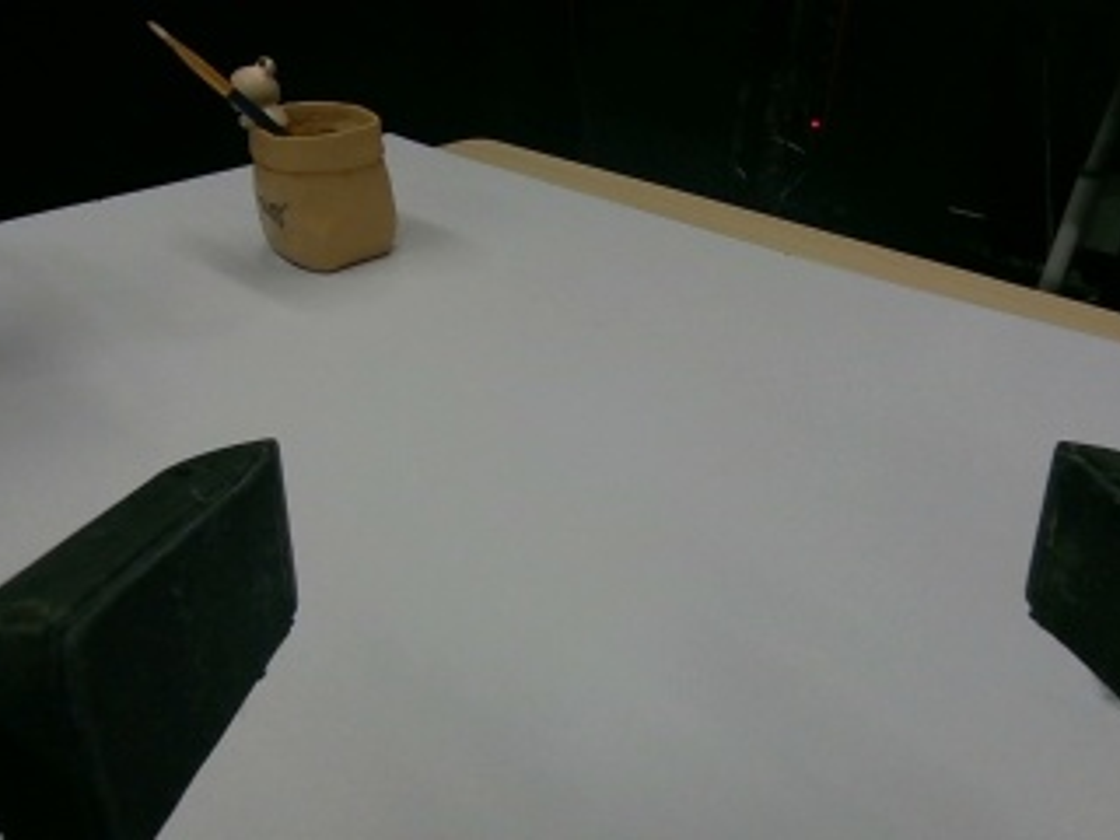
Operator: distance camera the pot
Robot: The depth is 15.9in.
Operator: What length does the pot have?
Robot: 4.0in or so.
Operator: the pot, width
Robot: Something like 2.8in.
